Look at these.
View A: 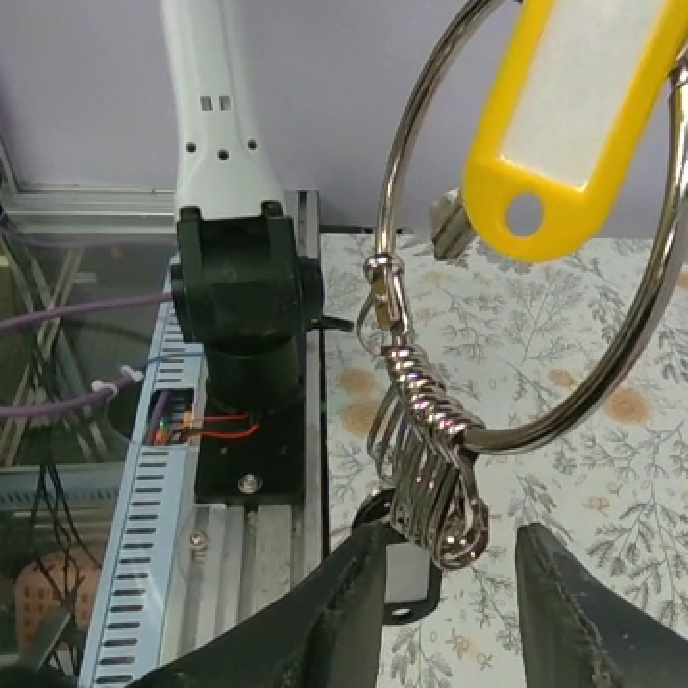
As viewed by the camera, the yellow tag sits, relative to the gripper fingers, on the right.
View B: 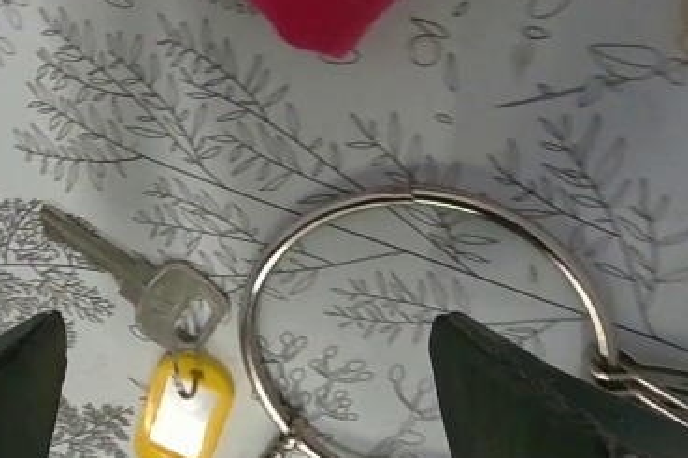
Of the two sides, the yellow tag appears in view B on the left.
